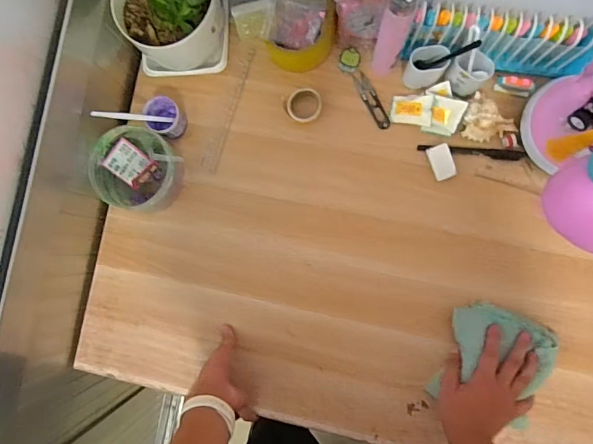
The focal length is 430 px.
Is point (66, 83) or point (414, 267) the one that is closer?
point (66, 83)

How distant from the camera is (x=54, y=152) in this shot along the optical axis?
20.22 inches

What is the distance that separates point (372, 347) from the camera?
62.8 cm

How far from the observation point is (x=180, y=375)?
637mm

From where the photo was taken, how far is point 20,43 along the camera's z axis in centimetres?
43.7

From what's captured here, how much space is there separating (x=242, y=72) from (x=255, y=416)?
508mm

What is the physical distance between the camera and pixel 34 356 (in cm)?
54.7

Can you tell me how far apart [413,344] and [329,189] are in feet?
0.830

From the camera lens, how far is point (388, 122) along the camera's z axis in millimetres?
635

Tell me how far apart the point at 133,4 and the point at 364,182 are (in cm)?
40.6

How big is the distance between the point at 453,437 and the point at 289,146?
0.438m

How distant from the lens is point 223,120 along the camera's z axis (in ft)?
2.145

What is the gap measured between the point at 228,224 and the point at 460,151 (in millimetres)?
349

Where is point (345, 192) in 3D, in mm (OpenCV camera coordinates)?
(71, -43, 632)

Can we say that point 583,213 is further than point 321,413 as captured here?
No

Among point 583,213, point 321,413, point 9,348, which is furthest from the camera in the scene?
point 321,413

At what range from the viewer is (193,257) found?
0.633 meters

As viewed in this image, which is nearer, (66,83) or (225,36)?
(66,83)

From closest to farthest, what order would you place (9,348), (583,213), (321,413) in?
(583,213) → (9,348) → (321,413)

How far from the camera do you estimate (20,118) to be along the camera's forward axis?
0.455m

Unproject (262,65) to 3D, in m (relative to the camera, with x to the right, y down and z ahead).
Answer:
(-0.052, -0.237, 0.653)

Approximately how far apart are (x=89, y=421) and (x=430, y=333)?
1.903 ft

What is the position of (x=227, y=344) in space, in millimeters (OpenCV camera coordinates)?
(-99, 175, 611)
